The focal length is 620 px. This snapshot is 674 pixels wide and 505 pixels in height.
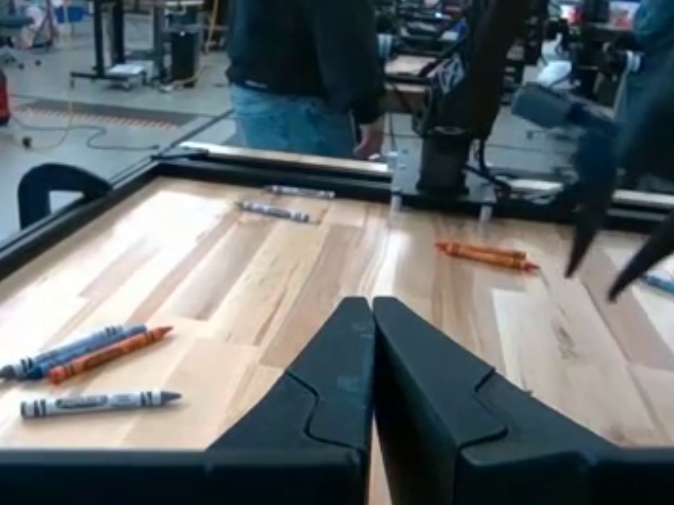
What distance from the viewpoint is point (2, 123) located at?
4.42 m

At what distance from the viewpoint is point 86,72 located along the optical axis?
17.282ft

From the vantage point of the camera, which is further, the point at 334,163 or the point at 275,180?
the point at 334,163

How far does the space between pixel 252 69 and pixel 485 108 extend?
0.54 metres

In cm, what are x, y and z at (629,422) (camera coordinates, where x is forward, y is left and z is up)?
(40.2, -18.7, -10.9)

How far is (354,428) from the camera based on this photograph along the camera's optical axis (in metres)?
0.06

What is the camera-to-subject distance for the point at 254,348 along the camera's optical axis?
44.5 centimetres

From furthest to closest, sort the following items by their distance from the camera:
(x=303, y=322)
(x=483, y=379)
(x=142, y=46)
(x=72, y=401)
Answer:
(x=142, y=46), (x=303, y=322), (x=72, y=401), (x=483, y=379)

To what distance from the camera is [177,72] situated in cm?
549.1

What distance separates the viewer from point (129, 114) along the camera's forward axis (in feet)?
16.62

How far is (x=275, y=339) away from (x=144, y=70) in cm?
555.9

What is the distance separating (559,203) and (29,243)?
0.58m

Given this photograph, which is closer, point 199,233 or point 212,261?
point 212,261

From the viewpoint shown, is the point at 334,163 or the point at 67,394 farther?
the point at 334,163

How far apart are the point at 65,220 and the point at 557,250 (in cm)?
51.5

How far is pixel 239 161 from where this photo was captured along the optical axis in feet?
2.75

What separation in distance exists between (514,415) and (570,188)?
0.73 metres

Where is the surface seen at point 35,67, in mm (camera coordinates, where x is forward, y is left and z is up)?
(5267, 2683, 1648)

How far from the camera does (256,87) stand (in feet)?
3.65

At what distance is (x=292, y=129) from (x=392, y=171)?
36.0cm

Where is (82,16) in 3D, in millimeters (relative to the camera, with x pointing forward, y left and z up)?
(5222, 2246, 2087)

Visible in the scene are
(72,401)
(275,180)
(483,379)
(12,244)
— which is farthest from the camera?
(275,180)

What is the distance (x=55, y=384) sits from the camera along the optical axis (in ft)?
1.27
